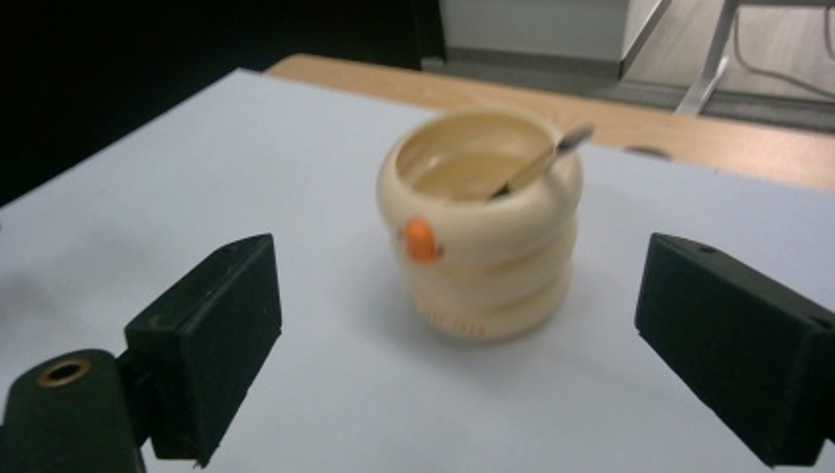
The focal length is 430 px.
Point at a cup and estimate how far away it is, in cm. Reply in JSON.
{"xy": [483, 247], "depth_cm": 18.5}
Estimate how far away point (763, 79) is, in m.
1.41
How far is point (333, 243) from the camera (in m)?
0.33
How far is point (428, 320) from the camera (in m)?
0.26
